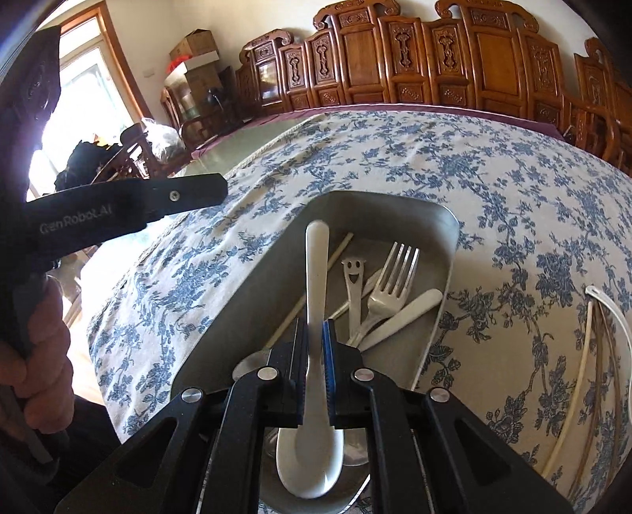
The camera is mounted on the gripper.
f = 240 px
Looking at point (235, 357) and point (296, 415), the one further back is point (235, 357).
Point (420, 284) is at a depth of 17.8 centimetres.
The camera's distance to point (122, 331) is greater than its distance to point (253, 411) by 18.4 centimetres.
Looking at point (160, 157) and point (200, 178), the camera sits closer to point (200, 178).
